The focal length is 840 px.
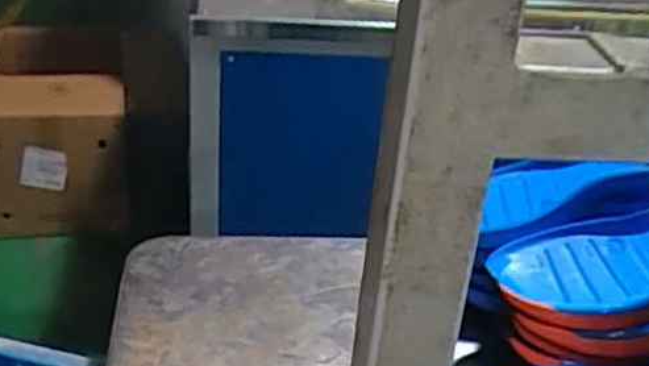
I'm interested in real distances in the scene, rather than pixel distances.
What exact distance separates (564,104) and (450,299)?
9.9 centimetres

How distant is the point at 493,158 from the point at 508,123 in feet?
0.052

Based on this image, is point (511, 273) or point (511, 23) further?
point (511, 273)

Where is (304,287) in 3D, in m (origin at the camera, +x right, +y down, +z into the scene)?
(-0.017, 0.088, 0.707)

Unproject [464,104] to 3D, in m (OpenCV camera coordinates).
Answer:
(0.053, -0.030, 0.324)

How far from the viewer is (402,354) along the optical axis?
1.251 ft

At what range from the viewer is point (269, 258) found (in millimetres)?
746

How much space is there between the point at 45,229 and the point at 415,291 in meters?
2.026

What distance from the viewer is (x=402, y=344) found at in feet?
1.240

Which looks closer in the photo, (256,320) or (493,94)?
(493,94)

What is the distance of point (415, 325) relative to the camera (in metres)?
0.372

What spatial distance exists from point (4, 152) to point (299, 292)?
1.628 m

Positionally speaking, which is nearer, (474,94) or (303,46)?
(474,94)

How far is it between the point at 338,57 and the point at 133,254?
784 millimetres

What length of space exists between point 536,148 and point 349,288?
0.385m

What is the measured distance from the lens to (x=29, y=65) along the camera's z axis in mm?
2665

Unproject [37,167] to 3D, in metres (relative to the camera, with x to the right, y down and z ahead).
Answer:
(-0.728, -0.038, 2.143)

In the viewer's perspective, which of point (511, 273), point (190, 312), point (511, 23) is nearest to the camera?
point (511, 23)

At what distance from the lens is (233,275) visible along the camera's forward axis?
0.721 m

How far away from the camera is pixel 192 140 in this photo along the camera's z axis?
5.259 feet

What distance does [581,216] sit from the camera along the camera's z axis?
2.091 feet

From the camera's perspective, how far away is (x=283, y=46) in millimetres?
1484

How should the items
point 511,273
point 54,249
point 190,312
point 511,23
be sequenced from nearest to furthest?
1. point 511,23
2. point 511,273
3. point 190,312
4. point 54,249
